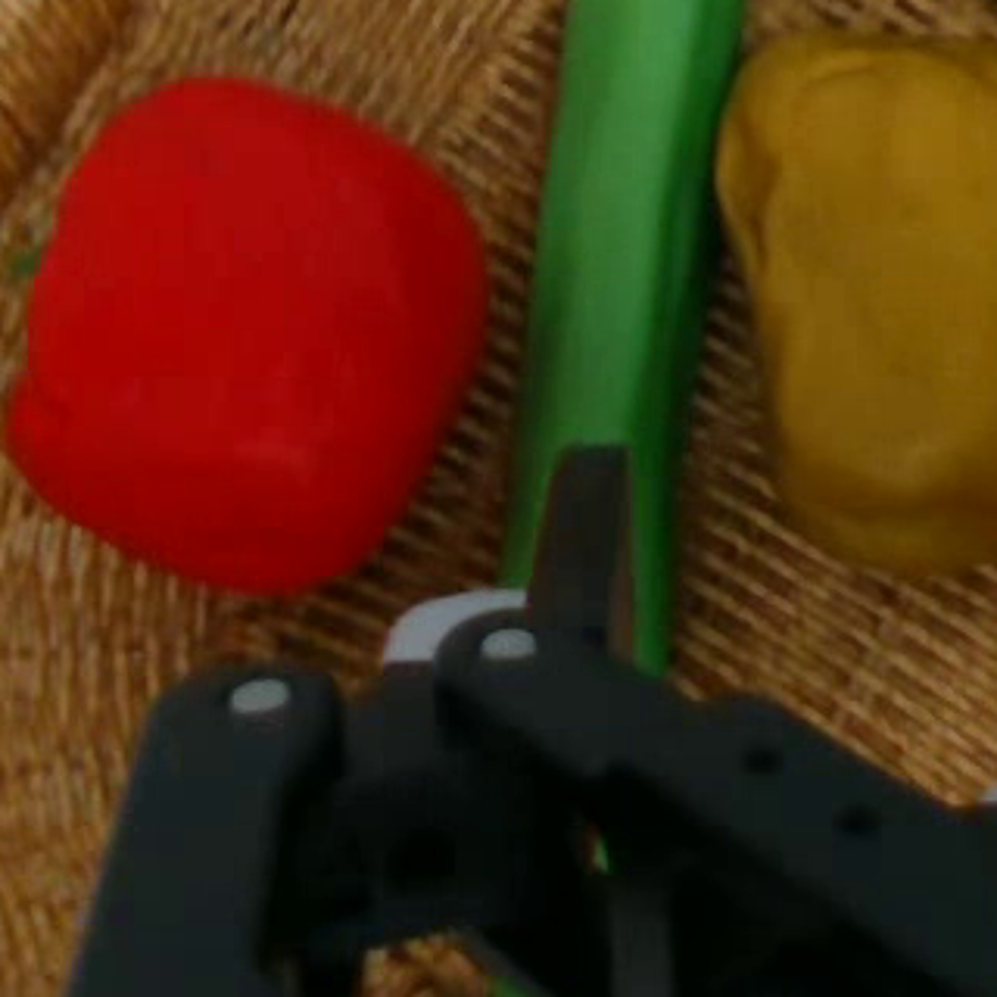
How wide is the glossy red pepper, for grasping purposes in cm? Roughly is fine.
6 cm.
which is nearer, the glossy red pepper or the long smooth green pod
The glossy red pepper.
